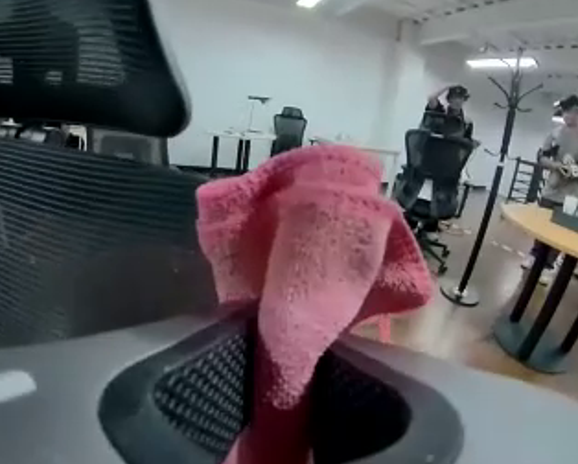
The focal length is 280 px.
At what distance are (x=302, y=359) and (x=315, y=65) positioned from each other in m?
4.085

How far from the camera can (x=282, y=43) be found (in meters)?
3.165

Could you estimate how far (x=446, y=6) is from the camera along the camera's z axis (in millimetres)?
2616

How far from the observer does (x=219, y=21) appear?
283.2 centimetres

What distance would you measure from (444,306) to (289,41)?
11.659 feet

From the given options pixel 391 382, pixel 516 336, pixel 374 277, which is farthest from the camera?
pixel 516 336

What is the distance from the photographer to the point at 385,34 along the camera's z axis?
3.472 meters

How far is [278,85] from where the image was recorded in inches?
133.25

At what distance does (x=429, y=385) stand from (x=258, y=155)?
379.5cm

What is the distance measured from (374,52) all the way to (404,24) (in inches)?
27.62

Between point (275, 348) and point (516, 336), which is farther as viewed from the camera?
point (516, 336)

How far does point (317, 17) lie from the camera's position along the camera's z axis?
10.263 ft

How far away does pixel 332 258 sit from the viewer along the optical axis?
0.084m

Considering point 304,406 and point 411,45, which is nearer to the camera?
point 304,406

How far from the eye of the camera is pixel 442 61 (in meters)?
3.677

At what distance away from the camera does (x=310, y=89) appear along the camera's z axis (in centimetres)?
352.0

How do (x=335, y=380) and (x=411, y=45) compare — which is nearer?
(x=335, y=380)

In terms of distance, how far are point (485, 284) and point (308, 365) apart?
2.529 meters

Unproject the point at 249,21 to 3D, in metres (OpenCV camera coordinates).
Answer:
(-0.535, -2.712, 2.929)

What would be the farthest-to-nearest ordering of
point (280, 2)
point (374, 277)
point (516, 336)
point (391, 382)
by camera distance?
point (280, 2), point (516, 336), point (374, 277), point (391, 382)

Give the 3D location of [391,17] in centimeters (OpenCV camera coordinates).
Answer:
(165.1, -329.9, 337.9)

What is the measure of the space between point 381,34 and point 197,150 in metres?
3.313

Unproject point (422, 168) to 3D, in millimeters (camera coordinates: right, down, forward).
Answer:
(1072, -476, 2052)
